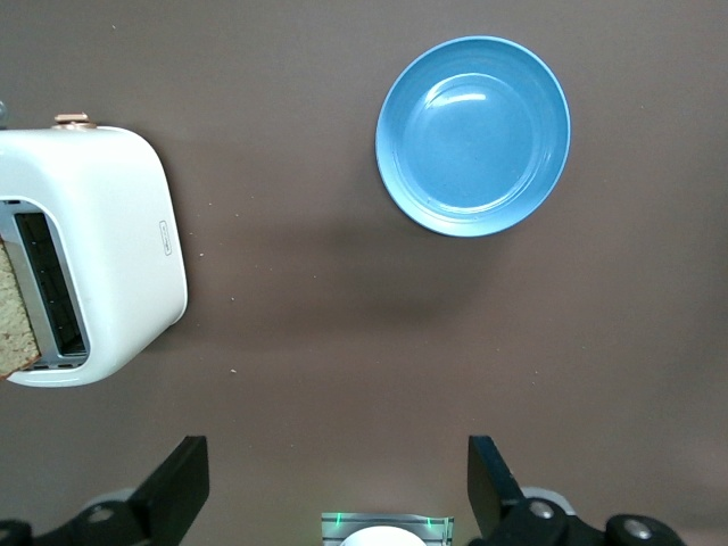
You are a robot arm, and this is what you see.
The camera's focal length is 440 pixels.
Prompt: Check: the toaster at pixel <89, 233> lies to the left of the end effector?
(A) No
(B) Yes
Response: (B)

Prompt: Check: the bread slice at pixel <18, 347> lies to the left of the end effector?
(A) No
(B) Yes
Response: (B)

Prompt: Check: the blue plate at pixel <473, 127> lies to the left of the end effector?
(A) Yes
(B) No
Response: (B)

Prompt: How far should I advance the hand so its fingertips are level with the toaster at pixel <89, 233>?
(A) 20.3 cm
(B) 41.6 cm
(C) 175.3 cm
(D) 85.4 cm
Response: (A)

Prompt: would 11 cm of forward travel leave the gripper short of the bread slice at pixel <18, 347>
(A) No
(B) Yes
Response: (B)

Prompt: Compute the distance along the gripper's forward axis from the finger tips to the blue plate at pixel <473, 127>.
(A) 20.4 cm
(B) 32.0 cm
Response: (B)

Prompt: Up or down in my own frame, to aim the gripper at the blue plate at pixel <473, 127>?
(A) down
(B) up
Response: (B)

